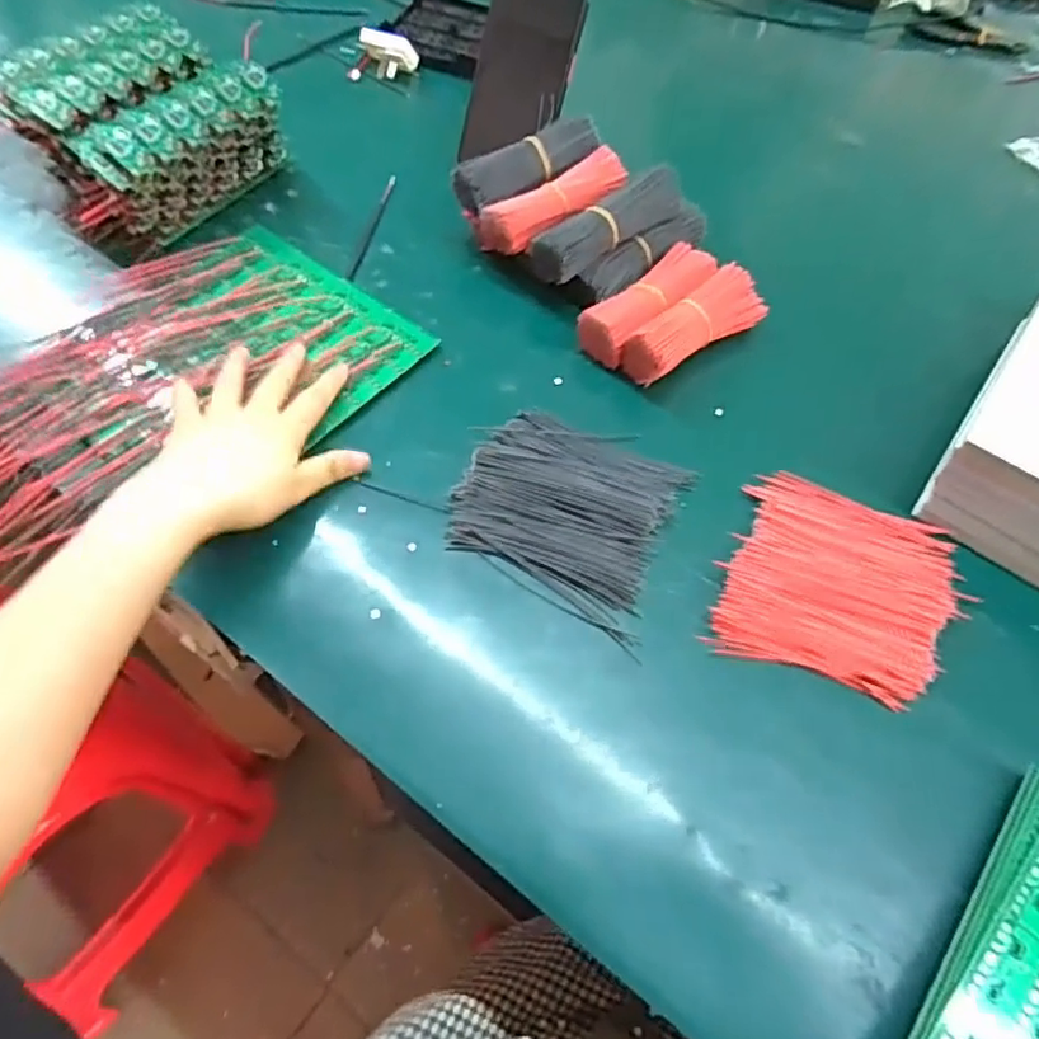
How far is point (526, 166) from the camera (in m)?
0.559
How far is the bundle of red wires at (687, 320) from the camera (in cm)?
53.6
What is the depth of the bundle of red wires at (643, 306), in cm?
55.6
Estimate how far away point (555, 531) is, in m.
0.460
